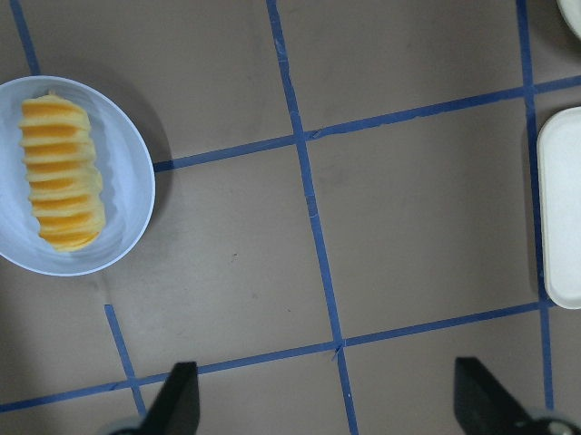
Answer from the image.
**Could you estimate how far the spot at x=359, y=284 is from the camera? [centimeters] Digits only.**
47

**Estimate the camera's range to the spot at x=492, y=143. [centimeters] Digits only.**
44

**Tell me how far into the scene the spot at x=369, y=343 sits, measured from the camera. [centimeters] Digits only.**
49

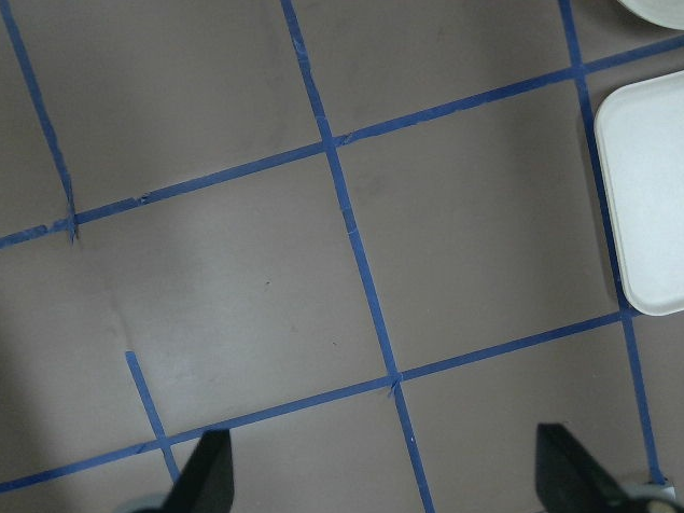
**Could you estimate how far the spot at x=639, y=129 is from the camera? [centimeters] Digits only.**
46

**Estimate the camera's range to the spot at x=580, y=423. [centimeters] Digits only.**
51

**Tell me how far into the scene the spot at x=417, y=89 sits, measured from the camera. [centimeters] Digits only.**
46

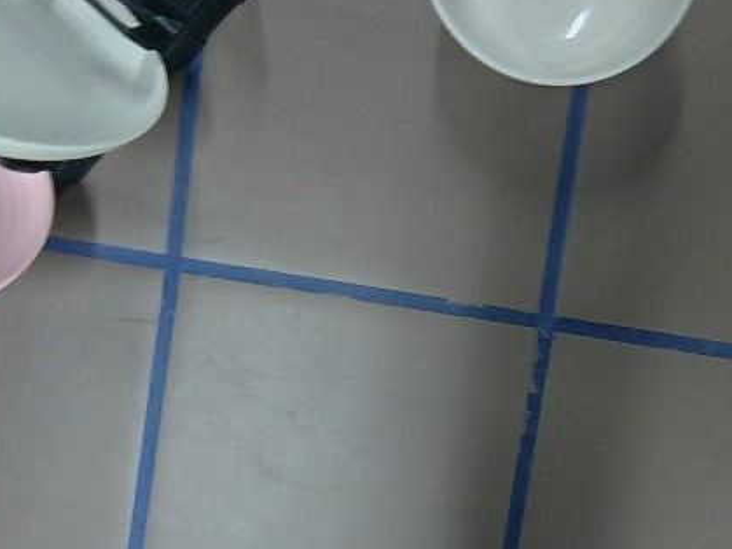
**Could you estimate how far the spot at x=32, y=270 is from the camera? [centimeters] Digits only.**
52

**Estimate the camera's range to the spot at x=467, y=390. [centimeters] Digits only.**
52

**Tell me how far into the scene the spot at x=205, y=511 sits, measured from the camera. [centimeters] Digits only.**
52

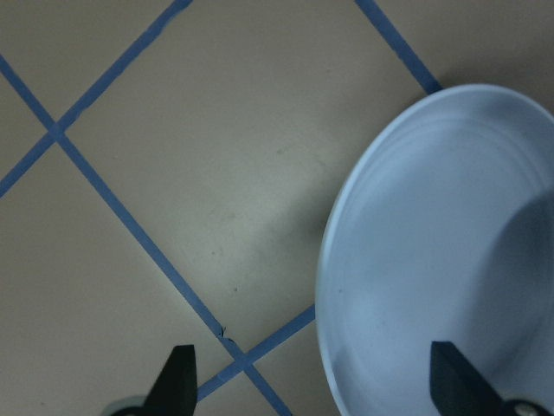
**Could you estimate how far the spot at x=64, y=142 is from the camera? [centimeters] Digits only.**
31

**Estimate the camera's range to the spot at x=104, y=277. [centimeters] Digits only.**
32

**Tell me how far into the scene the spot at x=437, y=257 sits, measured from the camera. [centimeters] Digits only.**
27

